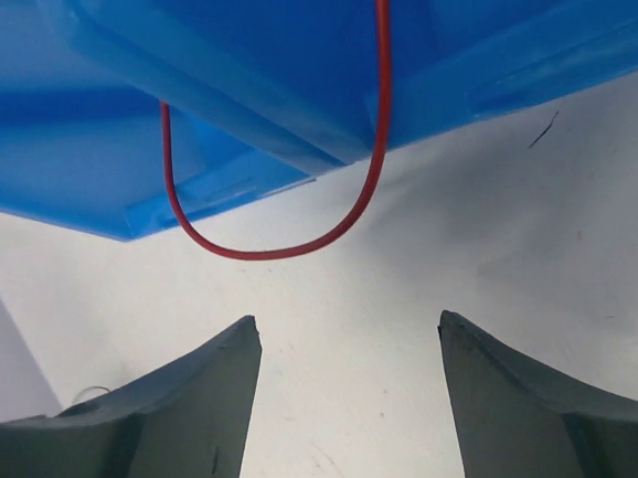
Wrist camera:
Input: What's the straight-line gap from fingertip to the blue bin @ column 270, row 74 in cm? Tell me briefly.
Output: 8.5 cm.
